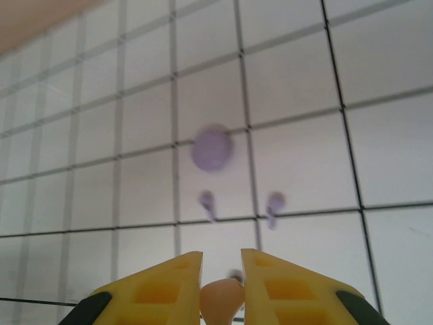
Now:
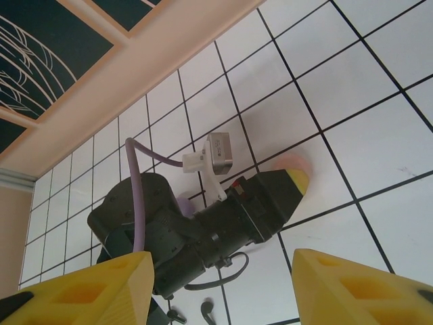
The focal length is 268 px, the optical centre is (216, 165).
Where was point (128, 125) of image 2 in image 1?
[137, 12]
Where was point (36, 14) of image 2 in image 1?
out of view
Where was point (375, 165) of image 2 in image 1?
out of view
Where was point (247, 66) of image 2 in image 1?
out of view
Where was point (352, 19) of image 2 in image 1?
out of view
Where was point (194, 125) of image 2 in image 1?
[244, 32]
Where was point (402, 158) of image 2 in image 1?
out of view
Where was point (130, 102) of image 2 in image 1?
out of view
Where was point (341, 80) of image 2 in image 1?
out of view
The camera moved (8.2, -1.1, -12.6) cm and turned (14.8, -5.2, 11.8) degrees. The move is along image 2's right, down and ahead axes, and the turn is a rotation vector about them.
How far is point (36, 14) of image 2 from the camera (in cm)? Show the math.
In image 1: out of view, so can't triangulate
Estimated depth ≈ 46.7 cm
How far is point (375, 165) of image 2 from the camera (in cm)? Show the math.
In image 1: out of view, so can't triangulate
Estimated depth ≈ 30.2 cm
